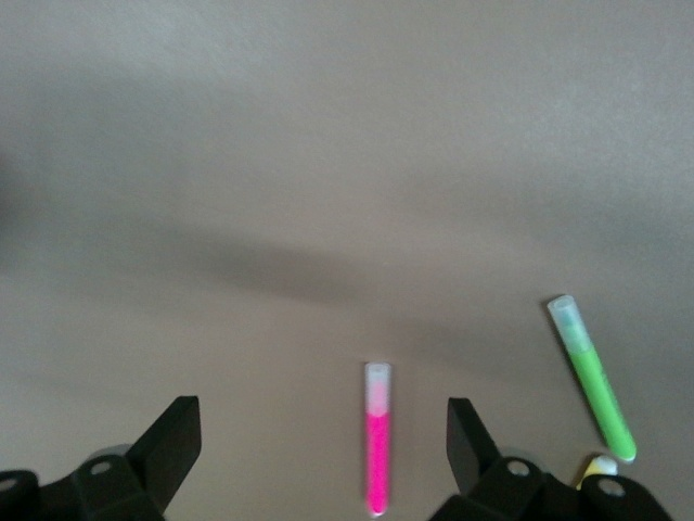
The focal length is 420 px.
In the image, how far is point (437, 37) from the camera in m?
0.22

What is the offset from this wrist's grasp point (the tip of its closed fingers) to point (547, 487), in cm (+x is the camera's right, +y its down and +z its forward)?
(5.7, -0.9, -6.5)

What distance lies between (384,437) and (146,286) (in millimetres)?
199

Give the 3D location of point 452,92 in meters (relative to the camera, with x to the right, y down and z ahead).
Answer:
(0.056, -0.094, 0.229)

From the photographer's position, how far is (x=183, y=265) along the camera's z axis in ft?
0.92

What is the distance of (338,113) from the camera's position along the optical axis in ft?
0.78

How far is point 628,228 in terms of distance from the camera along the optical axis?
0.24 metres

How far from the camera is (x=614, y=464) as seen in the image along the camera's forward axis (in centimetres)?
29.6

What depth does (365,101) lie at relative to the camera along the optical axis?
23.5cm

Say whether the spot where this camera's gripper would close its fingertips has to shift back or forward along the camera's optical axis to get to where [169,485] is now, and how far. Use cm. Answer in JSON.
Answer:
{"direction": "back", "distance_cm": 3.8}

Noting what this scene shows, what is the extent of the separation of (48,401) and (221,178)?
23.6 cm

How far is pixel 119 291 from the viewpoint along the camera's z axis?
0.951 feet

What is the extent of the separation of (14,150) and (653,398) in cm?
44.6

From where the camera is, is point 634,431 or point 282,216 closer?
point 282,216

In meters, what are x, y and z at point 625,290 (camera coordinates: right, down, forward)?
(0.169, 0.016, 0.257)

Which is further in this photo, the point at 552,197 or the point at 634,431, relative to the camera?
the point at 634,431

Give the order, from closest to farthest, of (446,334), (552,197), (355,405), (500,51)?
(500,51) < (552,197) < (446,334) < (355,405)

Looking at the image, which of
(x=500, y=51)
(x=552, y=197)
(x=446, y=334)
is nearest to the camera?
(x=500, y=51)

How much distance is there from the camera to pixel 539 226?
0.25 meters

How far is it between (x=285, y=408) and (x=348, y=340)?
76 mm

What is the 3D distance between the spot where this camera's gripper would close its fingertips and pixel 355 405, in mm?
145

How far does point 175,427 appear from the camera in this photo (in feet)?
0.43

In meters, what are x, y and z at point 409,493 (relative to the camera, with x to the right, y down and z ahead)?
(0.046, 0.177, 0.325)

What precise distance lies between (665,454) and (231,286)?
323mm

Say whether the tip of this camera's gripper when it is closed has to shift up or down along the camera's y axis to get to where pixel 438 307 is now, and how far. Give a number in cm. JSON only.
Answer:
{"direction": "up", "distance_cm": 3.5}

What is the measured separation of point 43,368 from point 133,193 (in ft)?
0.54
